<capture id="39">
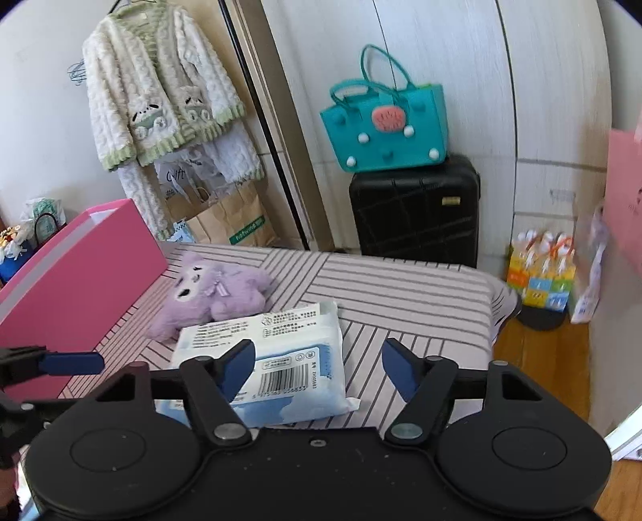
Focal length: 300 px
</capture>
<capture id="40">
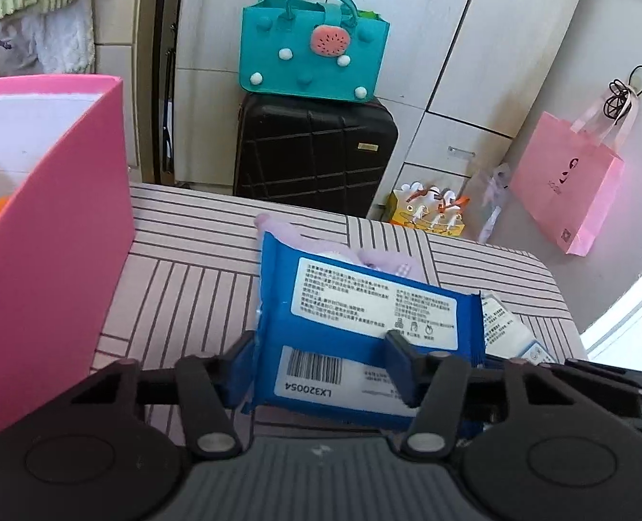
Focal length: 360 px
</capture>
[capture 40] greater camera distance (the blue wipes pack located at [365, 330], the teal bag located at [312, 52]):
the teal bag
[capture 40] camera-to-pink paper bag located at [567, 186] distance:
27 in
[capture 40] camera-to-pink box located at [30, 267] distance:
4 in
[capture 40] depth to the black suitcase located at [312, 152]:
30 in
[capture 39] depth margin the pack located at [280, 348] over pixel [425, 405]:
5 in
